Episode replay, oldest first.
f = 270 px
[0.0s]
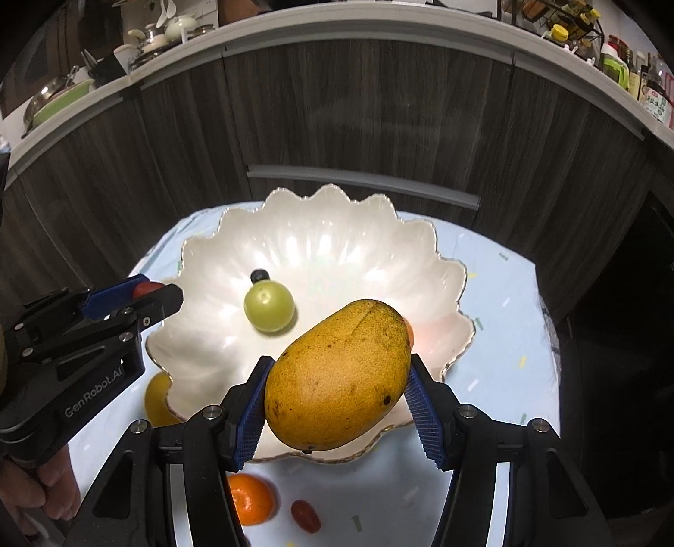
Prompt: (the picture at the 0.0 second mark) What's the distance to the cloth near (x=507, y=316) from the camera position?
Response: 24.8 cm

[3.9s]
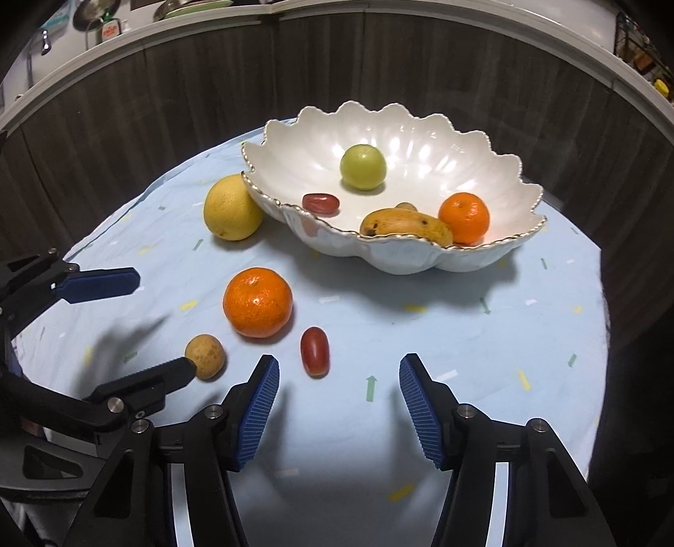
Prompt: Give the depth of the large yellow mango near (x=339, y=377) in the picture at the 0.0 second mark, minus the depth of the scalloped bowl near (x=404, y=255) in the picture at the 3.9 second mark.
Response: -5.8 cm

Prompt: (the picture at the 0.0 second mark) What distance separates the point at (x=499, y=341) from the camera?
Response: 23.2 cm

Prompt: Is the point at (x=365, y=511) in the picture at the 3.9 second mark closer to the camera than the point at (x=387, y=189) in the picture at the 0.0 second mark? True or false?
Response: true

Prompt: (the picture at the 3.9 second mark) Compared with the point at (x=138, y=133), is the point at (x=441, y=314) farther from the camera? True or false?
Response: false

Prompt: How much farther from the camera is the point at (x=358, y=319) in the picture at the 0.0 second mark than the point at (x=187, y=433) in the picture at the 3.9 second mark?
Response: 4.5 cm

